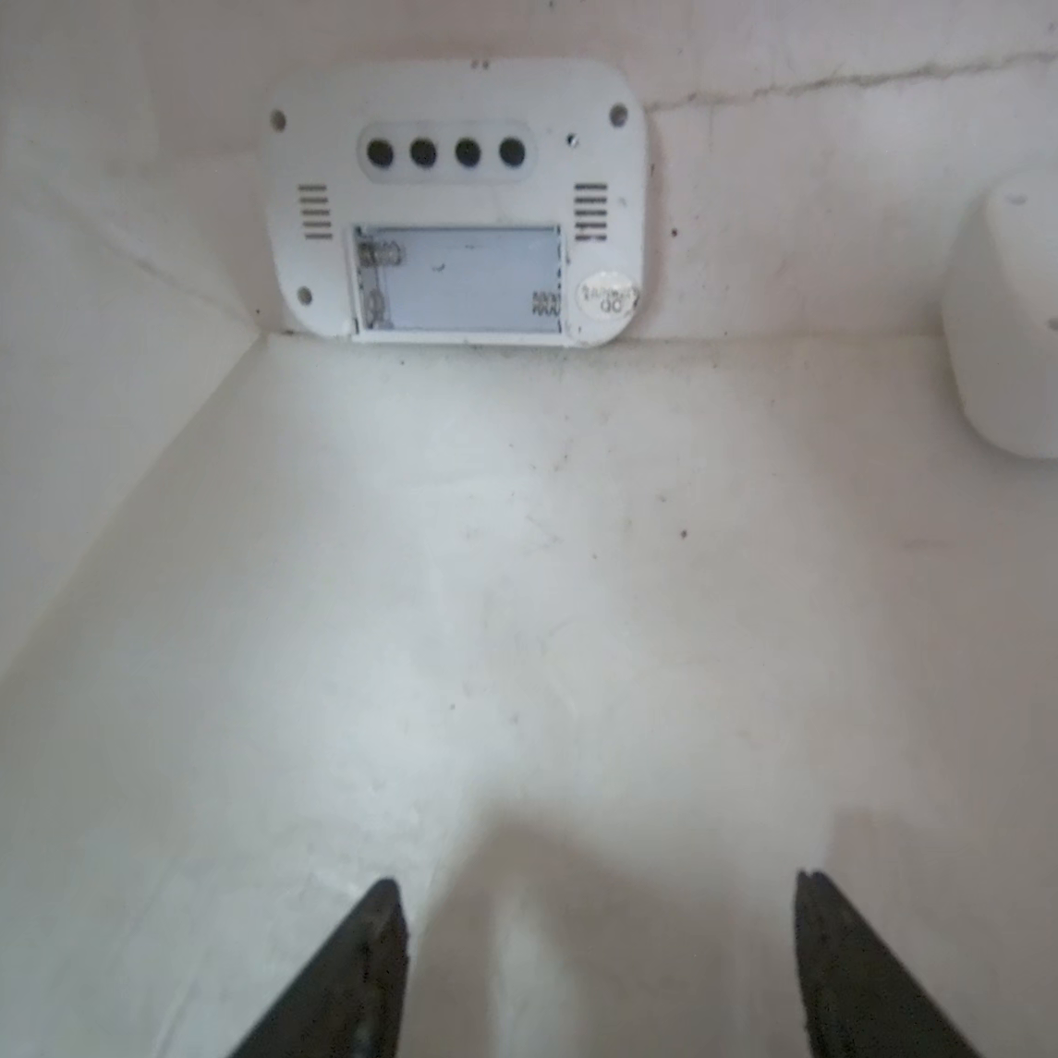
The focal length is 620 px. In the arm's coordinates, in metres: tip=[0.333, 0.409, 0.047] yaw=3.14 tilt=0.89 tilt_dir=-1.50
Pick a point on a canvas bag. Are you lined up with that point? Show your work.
Canvas bag: pixel (580, 625)
Where the gripper would land if lowered vertically: (606, 905)
Error right in the image: about -0.006 m
Error up in the image: about 0.051 m
Image right, in the arm's axes = (cos(yaw), sin(yaw)) = (cos(3.14), sin(3.14)) = (-1.000, 0.002)
Image up, in the arm's axes = (-sin(yaw), cos(yaw)) = (-0.002, -1.000)
Move = error right * image right + error up * image up = -0.006 * (-1.000, 0.002) + 0.051 * (-0.002, -1.000) = (0.006, -0.051) m
Goal = tip + move = (0.333, 0.409) + (0.006, -0.051) = (0.339, 0.358) m
Distance to move = sqrt(0.006^2 + (-0.051)^2) = 0.051 m
Lined up (within 0.02 m)? 0.051 >= 0.02, so no
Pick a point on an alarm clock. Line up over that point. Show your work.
Alarm clock: pixel (460, 201)
Where the gripper would land if lowered vertically: (606, 905)
Error right in the image: about -0.036 m
Error up in the image: about 0.149 m
Image right, in the arm's axes = (cos(yaw), sin(yaw)) = (cos(3.14), sin(3.14)) = (-1.000, 0.002)
Image up, in the arm's axes = (-sin(yaw), cos(yaw)) = (-0.002, -1.000)
Move = error right * image right + error up * image up = -0.036 * (-1.000, 0.002) + 0.149 * (-0.002, -1.000) = (0.036, -0.149) m
Goal = tip + move = (0.333, 0.409) + (0.036, -0.149) = (0.369, 0.260) m
Distance to move = sqrt(0.036^2 + (-0.149)^2) = 0.153 m
Lined up to begin with (within 0.02 m)? 0.153 >= 0.02, so no
